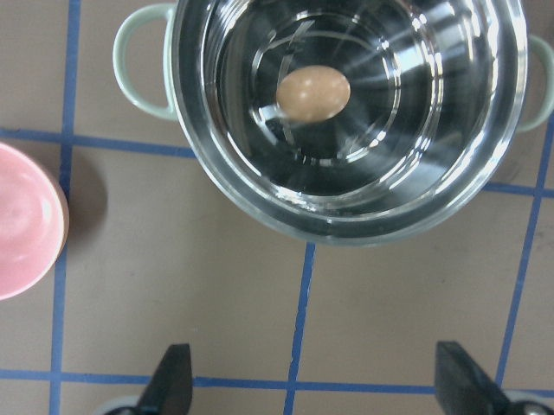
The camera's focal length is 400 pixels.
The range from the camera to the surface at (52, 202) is 34cm.
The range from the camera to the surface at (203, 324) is 39cm.
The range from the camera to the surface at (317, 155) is 35cm.
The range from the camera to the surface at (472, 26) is 29cm.
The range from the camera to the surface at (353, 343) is 41cm.
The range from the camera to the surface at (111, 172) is 36cm.
